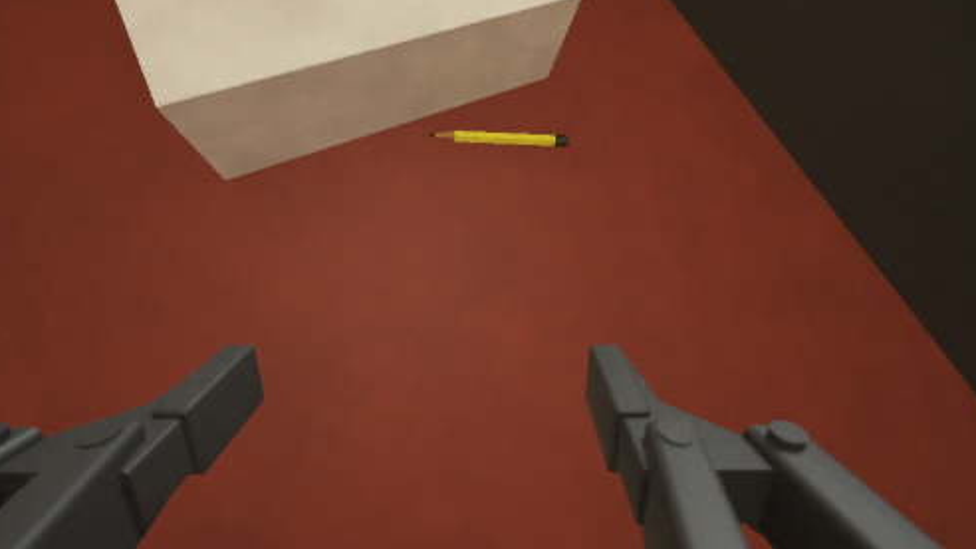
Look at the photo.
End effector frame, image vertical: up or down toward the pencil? up
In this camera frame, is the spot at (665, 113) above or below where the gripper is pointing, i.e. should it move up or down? up
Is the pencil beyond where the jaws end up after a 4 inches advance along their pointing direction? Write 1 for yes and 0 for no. 1
